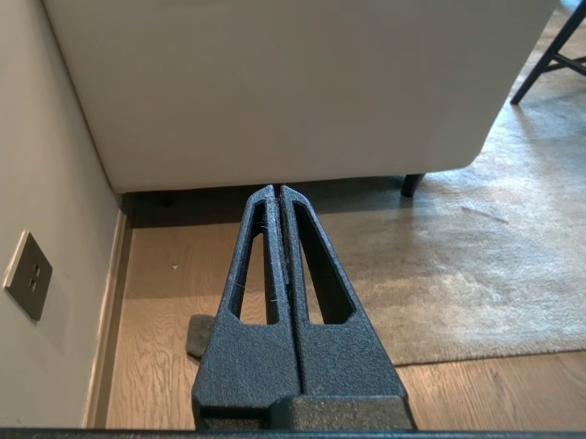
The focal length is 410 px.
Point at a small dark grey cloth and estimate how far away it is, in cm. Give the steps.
Location: (202, 322)
Edge pixels: (194, 357), (203, 315)
Span in the image = sqrt((203 - 194)^2 + (357 - 315)^2) = 43 px
Actual span: about 8.2 cm
Distance = focal length * actual span / span in the image = 410 * 8.2 / 43 = 78.2 cm
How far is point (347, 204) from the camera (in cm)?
107.3
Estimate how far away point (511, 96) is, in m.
1.40
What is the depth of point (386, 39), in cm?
69.3
